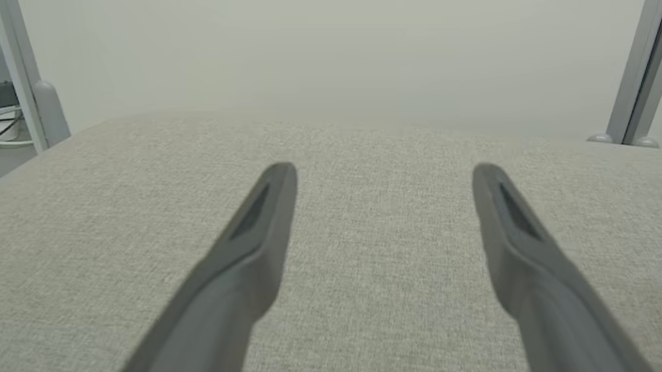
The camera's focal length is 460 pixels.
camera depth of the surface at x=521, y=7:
60.2 cm
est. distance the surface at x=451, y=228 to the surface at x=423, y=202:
3.3 cm
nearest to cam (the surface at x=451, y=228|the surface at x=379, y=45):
the surface at x=451, y=228
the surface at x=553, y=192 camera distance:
32.0 cm
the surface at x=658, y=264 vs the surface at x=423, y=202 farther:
the surface at x=423, y=202
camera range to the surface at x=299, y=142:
41.5 cm
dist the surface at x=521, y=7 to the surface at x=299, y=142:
40.8 cm
